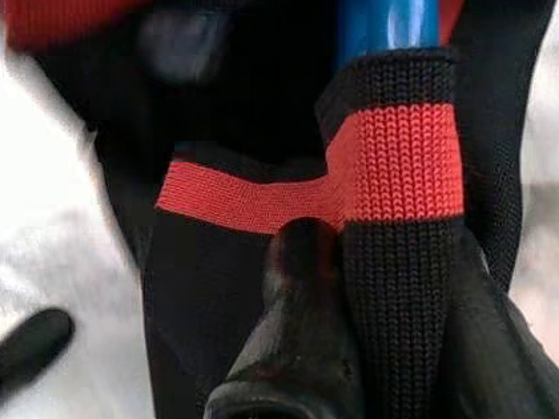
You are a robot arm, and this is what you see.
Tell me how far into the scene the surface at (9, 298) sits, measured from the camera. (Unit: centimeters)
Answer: 68.9
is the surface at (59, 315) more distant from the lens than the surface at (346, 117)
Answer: yes
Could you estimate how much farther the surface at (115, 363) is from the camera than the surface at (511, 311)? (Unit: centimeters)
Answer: 62.6
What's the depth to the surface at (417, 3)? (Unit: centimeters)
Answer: 7.3
